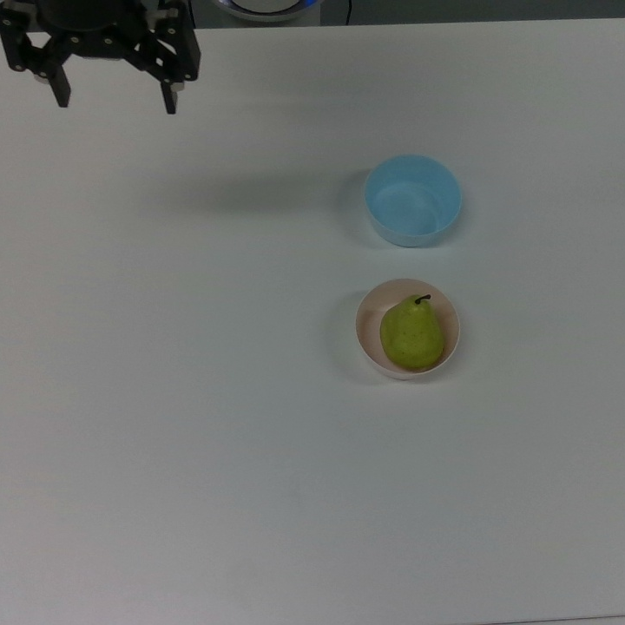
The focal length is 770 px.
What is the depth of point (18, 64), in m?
0.627
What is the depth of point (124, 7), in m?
0.564
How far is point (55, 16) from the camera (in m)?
0.551
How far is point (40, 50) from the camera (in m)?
0.635
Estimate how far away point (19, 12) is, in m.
0.589
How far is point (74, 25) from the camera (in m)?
0.555
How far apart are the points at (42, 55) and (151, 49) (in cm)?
9.4
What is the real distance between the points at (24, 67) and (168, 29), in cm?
13.5
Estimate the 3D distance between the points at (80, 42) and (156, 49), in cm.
6.1
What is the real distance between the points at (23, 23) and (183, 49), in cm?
12.4
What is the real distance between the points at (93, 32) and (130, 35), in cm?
2.9
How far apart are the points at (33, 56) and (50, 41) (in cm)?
2.0
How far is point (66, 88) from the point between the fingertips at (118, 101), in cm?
4.5
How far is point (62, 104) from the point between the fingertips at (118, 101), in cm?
4.7
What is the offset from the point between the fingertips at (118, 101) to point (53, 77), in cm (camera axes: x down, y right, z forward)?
-1.0, -4.4, -3.7
